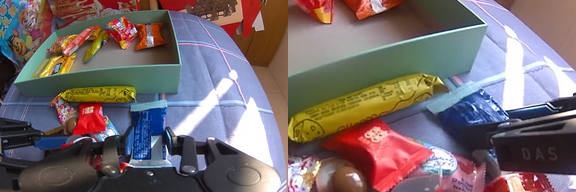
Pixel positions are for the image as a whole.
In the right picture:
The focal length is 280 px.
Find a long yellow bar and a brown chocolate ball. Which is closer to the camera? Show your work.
Long yellow bar: at (367, 107), depth: about 19.7 cm
Brown chocolate ball: at (349, 185), depth: about 17.6 cm
Comparison: 17.6 < 19.7
Closer to the camera: brown chocolate ball
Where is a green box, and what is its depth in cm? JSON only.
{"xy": [349, 73], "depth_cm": 19.1}
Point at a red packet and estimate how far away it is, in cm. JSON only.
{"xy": [382, 151], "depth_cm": 18.3}
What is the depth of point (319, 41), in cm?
26.9
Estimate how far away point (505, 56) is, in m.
0.304
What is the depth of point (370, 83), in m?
0.211
